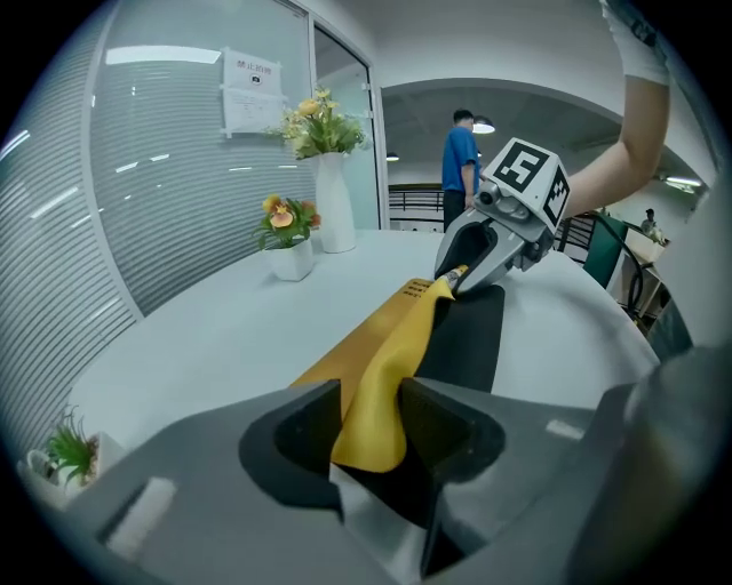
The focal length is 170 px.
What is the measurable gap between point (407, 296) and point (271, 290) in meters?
0.234

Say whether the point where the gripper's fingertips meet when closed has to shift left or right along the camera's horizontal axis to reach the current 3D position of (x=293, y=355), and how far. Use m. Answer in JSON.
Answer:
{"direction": "left", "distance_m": 0.085}

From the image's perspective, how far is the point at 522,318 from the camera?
172mm

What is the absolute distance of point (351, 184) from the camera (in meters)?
1.489

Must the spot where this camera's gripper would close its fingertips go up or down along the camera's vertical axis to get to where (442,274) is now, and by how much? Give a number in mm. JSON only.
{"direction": "up", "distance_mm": 81}

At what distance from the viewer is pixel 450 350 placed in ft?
0.465

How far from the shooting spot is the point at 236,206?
0.554 m

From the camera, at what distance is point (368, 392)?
9.8 centimetres

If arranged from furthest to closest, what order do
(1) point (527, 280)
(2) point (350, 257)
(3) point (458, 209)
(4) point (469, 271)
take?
(3) point (458, 209)
(2) point (350, 257)
(1) point (527, 280)
(4) point (469, 271)

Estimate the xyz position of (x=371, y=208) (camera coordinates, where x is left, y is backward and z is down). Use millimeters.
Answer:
(-27, -1731, -943)

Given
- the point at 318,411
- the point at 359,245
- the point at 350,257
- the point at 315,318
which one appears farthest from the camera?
the point at 359,245

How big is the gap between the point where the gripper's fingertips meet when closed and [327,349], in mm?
76

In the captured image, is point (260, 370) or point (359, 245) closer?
point (260, 370)

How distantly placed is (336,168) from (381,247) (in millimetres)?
217

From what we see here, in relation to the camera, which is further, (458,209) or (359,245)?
(458,209)

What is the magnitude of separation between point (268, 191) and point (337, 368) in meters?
0.875

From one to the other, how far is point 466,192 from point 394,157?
3824mm

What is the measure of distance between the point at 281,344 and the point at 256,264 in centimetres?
35.9

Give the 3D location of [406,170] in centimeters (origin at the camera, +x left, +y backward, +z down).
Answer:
(-99.3, -387.4, -329.0)

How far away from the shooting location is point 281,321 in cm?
21.0

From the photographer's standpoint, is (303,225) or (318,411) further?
(303,225)

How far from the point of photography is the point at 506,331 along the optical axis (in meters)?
0.159

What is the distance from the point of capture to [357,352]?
0.528ft

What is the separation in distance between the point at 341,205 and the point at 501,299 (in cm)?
37.2

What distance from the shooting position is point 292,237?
10.35 inches

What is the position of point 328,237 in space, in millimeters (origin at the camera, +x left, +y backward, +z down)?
(98, -404, -145)

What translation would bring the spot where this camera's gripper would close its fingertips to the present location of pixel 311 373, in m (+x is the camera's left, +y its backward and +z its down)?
(0.059, -0.033, 0.016)
